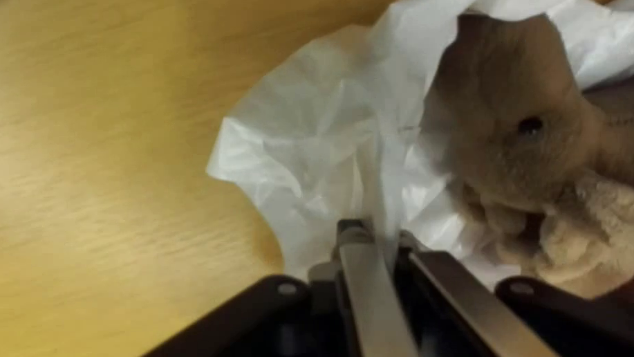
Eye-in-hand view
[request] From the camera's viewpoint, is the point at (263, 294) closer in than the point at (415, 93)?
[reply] Yes
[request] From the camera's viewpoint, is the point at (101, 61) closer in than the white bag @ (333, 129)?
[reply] No
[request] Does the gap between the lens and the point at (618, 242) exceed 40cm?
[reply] No
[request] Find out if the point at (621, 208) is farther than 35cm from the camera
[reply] No
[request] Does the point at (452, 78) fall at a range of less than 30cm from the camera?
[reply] Yes
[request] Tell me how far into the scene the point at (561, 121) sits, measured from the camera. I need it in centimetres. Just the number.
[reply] 17.7
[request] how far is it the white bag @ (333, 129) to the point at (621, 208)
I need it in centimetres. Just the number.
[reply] 9.8
